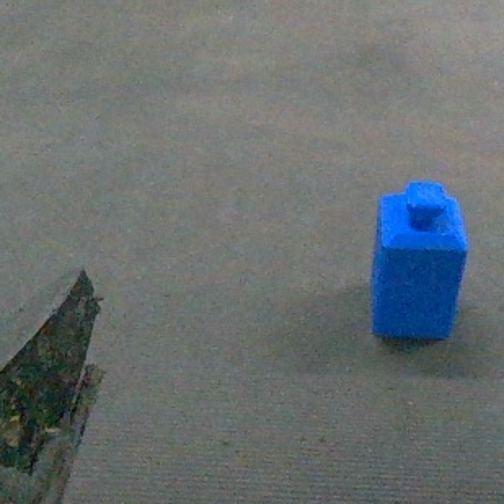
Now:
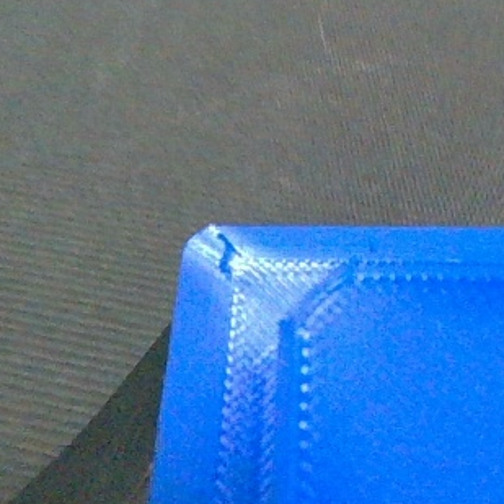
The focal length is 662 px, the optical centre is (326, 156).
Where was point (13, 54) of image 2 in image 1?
[180, 212]
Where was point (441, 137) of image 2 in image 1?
hidden
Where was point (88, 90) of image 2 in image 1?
[221, 223]
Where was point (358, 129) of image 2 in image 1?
[341, 229]
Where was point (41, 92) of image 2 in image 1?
[200, 225]
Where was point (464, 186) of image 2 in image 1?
hidden
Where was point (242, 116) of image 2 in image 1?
[292, 228]
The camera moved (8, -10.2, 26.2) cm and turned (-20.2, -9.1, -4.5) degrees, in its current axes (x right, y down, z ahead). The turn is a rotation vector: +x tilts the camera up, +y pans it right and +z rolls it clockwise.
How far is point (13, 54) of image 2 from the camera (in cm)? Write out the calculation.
In image 1: (180, 212)
Lens distortion: small
Without the rotation = (180, 212) rotated by (20.2, 9.1, 4.5) degrees = (291, -33)
Parallax in x = 291 − 13 = 278 px
Pixels from centre = 291 − 326 = -35 px
Depth = (focal length × move right − pixels from centre × move ahead) ÷ parallax = (662 × 8 − (-35) × 26.2) ÷ 278 = (5296 − (-917)) ÷ 278 = 6213 ÷ 278 = 22.3 cm
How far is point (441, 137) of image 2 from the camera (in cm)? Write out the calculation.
In image 1: hidden, so can't triangulate
Depth ≈ 20.1 cm
